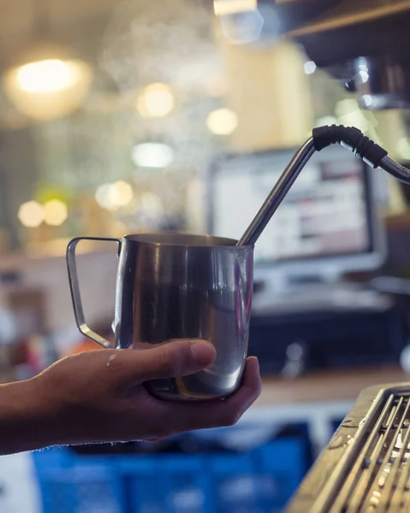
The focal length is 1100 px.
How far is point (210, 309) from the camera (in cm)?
78.1
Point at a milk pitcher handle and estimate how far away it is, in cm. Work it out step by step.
Position in the image: (76, 290)
Edges: (79, 237), (87, 338)
Apparent span = √((87 - 79)² + (338 - 237)²) = 101 px
True span ≈ 8.2 cm
Depth = focal length × true span / apparent span = 1100 × 8.2 / 101 = 89.3 cm
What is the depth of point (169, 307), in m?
0.778
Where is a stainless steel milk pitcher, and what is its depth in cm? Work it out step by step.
Position in the image: (180, 303)
Edges: (75, 238), (245, 358)
Apparent span = √((245 - 75)² + (358 - 238)²) = 208 px
True span ≈ 14.8 cm
Depth = focal length × true span / apparent span = 1100 × 14.8 / 208 = 78.3 cm
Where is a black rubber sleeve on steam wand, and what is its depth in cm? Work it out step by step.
Position in the image: (349, 142)
Edges: (313, 130), (385, 156)
Apparent span = √((385 - 313)² + (156 - 130)²) = 77 px
True span ≈ 5.4 cm
Depth = focal length × true span / apparent span = 1100 × 5.4 / 77 = 77.1 cm
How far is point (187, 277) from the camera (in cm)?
77.8
